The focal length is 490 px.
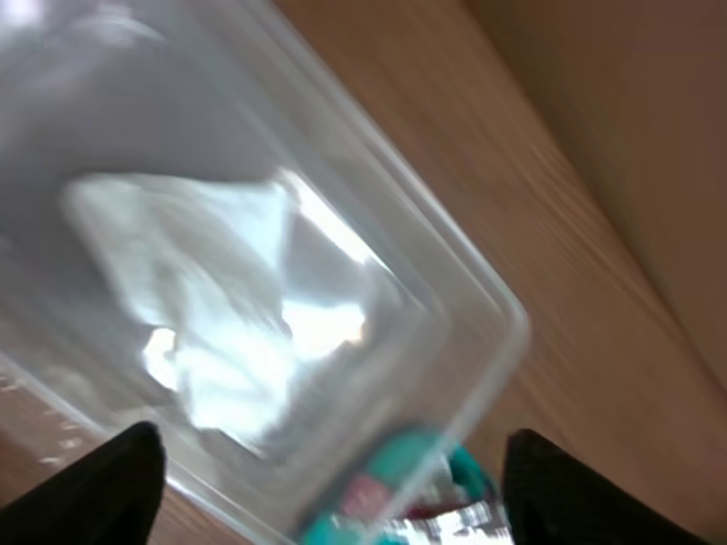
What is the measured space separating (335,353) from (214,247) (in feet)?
0.408

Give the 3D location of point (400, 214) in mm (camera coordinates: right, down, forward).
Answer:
(27, -43, 370)

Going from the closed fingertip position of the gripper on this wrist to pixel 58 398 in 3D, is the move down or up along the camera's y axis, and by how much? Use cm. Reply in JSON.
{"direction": "down", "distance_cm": 4.3}

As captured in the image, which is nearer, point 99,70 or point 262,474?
point 99,70

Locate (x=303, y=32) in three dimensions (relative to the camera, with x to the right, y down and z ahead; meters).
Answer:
(-0.041, -0.164, 0.334)

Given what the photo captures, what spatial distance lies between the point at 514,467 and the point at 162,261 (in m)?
0.218

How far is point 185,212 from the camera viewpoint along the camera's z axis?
272 millimetres

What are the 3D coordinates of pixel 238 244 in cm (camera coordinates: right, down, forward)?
(-7.3, -1.6, 28.2)

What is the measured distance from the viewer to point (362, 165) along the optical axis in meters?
0.355

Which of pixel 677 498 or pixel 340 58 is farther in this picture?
pixel 677 498

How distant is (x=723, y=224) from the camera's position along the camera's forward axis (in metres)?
0.372

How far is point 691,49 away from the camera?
29.5 centimetres

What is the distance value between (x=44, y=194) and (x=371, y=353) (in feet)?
0.773

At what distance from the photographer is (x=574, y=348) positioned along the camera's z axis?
44.5 centimetres

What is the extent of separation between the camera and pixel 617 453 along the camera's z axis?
47.4 centimetres

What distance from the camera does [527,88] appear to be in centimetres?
40.3

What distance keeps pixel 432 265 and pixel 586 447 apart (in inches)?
9.28

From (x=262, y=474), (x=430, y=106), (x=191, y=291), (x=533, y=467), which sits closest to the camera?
(x=533, y=467)

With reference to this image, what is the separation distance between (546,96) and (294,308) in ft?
0.852

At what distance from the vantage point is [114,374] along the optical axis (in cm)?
29.7

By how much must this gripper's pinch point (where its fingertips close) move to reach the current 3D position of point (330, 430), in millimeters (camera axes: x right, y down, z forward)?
(-18, 80, 258)

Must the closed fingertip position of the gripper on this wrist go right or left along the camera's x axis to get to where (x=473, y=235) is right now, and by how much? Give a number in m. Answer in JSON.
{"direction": "right", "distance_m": 0.093}

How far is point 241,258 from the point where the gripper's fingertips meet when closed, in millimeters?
203

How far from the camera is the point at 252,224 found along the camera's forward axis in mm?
291

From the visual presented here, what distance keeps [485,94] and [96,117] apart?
28.2 centimetres

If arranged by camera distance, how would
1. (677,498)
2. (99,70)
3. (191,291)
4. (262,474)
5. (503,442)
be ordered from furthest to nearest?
1. (677,498)
2. (503,442)
3. (262,474)
4. (99,70)
5. (191,291)

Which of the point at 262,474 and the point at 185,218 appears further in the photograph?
the point at 262,474
